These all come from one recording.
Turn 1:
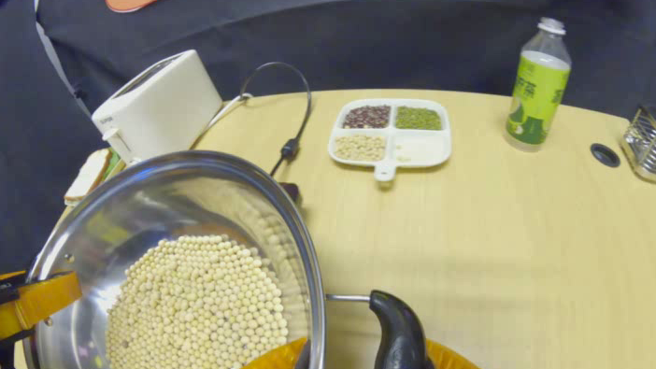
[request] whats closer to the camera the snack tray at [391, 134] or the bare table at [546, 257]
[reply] The bare table.
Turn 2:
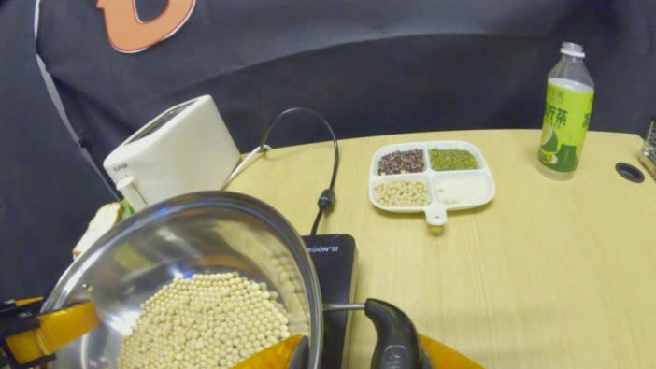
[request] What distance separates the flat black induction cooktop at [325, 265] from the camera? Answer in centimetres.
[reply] Around 23.5 centimeters.
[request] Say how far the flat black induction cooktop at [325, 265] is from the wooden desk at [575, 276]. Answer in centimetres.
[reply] Around 25.1 centimeters.
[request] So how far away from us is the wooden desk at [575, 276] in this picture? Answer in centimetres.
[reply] Around 20.9 centimeters.
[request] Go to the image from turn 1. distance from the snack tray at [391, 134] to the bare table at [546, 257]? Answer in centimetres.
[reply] Around 26.1 centimeters.
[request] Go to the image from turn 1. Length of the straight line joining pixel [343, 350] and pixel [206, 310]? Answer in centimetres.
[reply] Around 12.1 centimeters.
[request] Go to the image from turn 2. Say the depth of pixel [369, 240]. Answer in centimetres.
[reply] Around 32.5 centimeters.
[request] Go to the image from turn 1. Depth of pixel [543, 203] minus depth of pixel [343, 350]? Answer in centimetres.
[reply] Around 6.8 centimeters.
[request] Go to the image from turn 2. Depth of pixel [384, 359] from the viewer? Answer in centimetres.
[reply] Around 9.7 centimeters.
